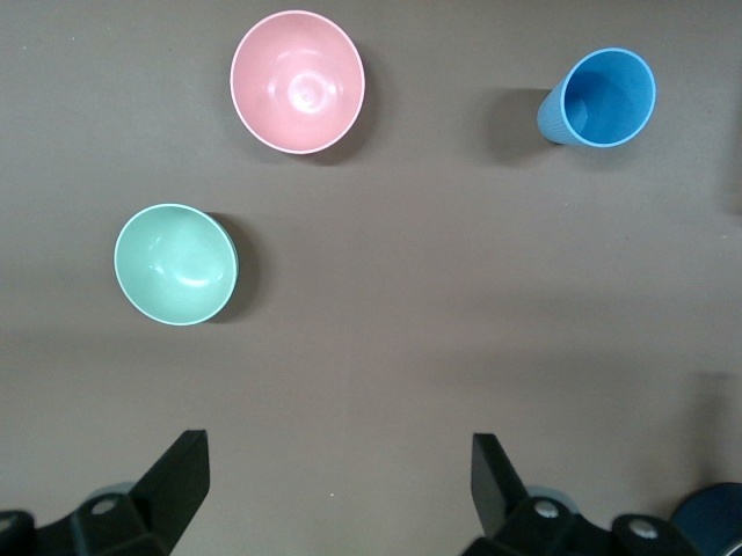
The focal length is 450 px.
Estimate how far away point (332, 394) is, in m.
0.565
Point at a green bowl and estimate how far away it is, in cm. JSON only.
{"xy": [174, 254], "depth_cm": 53.0}
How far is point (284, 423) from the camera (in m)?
0.575
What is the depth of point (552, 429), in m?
0.563
